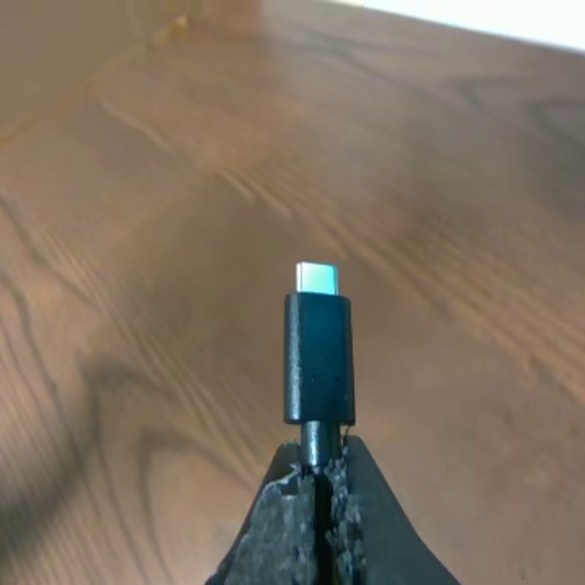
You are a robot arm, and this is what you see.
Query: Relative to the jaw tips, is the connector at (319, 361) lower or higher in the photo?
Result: Higher
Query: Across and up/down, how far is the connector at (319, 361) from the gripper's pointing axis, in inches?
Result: Right: 0.1 inches / up: 0.8 inches
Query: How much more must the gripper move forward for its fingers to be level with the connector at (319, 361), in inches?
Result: 0.3 inches
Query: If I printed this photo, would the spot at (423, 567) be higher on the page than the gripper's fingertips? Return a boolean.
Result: False
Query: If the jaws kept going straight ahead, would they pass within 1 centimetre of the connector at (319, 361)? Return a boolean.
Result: False
